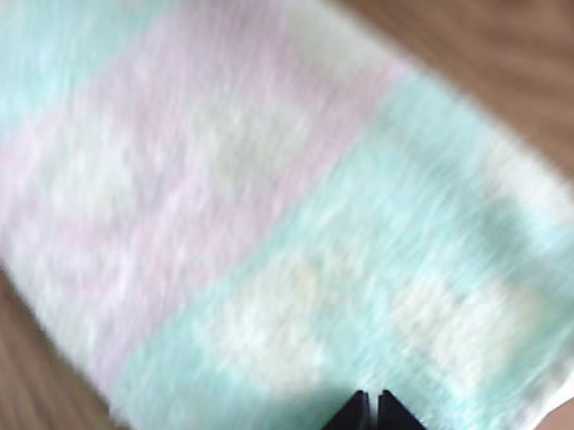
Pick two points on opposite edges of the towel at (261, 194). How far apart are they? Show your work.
Physical size ≈ 12.9 cm
Endpoints: (87, 377), (399, 52)
Apparent size = √((399 − 87)² + (377 − 52)²) = 451 px
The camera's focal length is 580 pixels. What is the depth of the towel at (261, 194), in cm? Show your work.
Depth = focal length × physical size / apparent size = 580 × 12.9 / 451 = 16.6 cm
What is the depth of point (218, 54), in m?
0.18
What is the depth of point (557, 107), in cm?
17.4
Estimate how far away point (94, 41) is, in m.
0.18
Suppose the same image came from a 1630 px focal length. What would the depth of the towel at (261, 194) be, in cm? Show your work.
Depth = focal length × physical size / apparent size = 1630 × 12.9 / 451 = 46.6 cm
